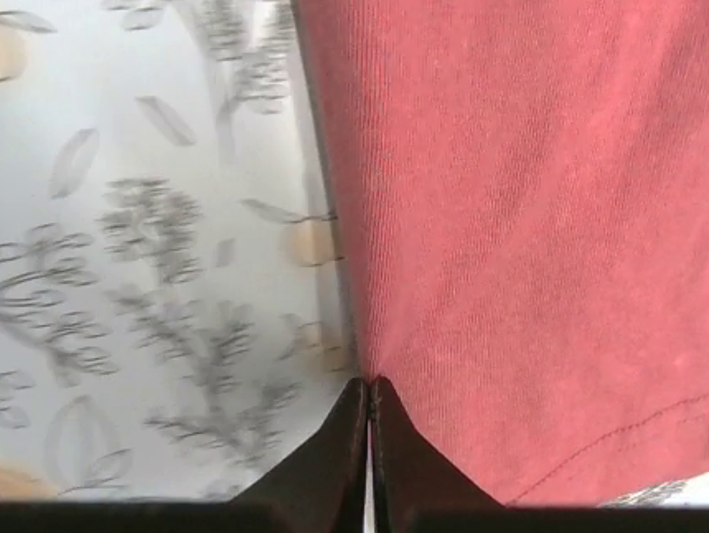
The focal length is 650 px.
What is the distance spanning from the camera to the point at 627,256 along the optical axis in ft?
0.520

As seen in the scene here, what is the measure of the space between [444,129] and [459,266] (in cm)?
3.1

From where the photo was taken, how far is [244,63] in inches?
4.71

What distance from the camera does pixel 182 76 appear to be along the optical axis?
118 millimetres

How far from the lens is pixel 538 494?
7.24 inches

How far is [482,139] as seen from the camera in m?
0.136

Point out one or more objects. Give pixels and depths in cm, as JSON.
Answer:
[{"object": "dusty-rose t-shirt", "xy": [572, 150], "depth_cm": 14.3}, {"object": "covering", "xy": [60, 235], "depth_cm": 12.5}]

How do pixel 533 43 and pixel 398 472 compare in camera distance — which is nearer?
pixel 398 472

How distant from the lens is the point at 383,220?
0.137m

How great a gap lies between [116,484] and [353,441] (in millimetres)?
79

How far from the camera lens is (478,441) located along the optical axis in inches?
6.67

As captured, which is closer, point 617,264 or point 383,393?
point 383,393

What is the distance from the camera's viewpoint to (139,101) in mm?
118

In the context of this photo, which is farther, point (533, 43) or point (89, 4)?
point (533, 43)

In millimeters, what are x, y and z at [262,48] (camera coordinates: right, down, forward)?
(-16, -39, 119)

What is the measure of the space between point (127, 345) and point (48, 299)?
1.8 cm

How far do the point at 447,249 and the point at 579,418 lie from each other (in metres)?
0.071

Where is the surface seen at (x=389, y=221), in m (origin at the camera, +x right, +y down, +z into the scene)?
(0.008, -0.009, 0.138)
